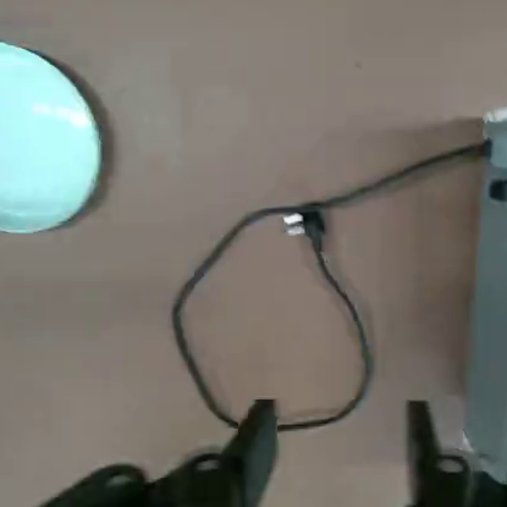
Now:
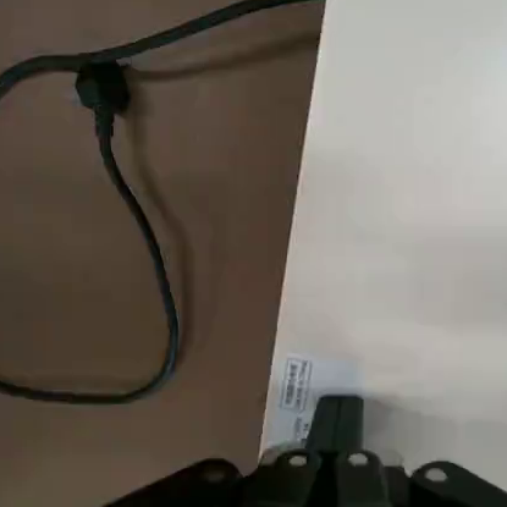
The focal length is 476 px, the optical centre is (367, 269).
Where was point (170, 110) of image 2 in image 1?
[354, 228]
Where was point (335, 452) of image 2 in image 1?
on the gripper
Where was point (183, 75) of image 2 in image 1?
[362, 205]
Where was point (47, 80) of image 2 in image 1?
[270, 219]
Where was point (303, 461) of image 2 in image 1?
on the gripper
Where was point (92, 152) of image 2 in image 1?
[301, 261]
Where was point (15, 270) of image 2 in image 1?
[249, 345]
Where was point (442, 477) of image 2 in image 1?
on the gripper
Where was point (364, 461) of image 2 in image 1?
on the gripper
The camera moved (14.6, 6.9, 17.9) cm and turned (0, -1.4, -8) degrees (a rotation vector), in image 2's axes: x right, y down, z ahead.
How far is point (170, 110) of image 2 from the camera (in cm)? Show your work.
Same point in image 1: (354, 228)
Lens distortion: small
Without the rotation = (354, 228) rotated by (0, 1.4, 8) degrees = (371, 227)
Disparity in x = 371 - 170 = 201 px
Pixels from centre = 371 - 367 = 4 px
Depth = (focal length × move right - pixels from centre × move ahead) / disparity = (476 × 14.6 - 4 × 17.9) / 201 = (6949.6 - 71.6) / 201 = 6878 / 201 = 34.2 cm
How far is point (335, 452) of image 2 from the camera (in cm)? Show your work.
Same point in image 1: it moves with the camera, so can't triangulate
Depth ≈ 11.8 cm
